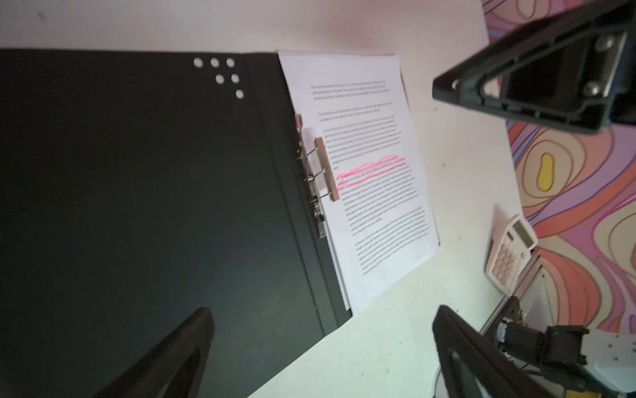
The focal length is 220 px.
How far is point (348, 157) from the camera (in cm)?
29.5
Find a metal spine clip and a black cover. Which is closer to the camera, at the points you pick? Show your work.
Metal spine clip: pixel (301, 154), depth ≈ 25.7 cm
Black cover: pixel (157, 219), depth ≈ 18.5 cm
Depths: 18.5 < 25.7
Closer to the camera: black cover
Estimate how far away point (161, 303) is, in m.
0.18
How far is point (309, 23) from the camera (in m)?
0.28
